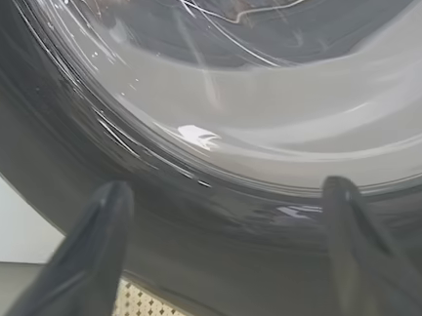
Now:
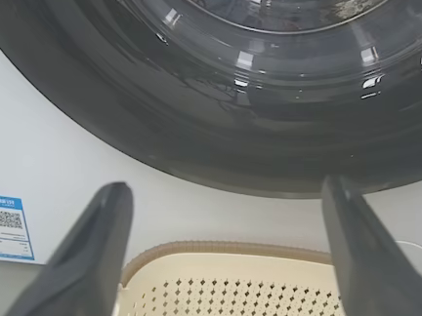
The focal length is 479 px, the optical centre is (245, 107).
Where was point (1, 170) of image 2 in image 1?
out of view
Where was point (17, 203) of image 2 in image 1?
out of view
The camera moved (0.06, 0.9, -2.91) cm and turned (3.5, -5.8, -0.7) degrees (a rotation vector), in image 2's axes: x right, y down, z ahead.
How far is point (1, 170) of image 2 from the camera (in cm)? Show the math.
In image 1: out of view, so can't triangulate
Depth ≈ 44.4 cm
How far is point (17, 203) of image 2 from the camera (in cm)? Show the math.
In image 1: out of view, so can't triangulate
Depth ≈ 47.2 cm
